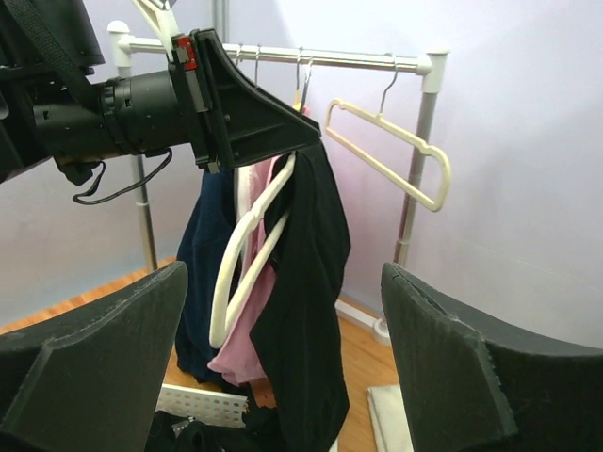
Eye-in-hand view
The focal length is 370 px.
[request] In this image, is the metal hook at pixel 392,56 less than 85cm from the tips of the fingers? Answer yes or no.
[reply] Yes
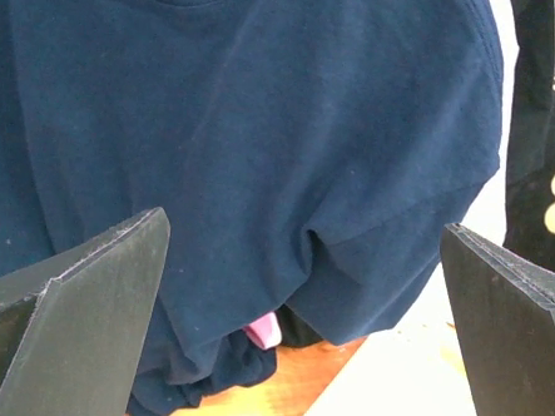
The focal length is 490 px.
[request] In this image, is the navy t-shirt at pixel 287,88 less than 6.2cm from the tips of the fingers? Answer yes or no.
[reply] No
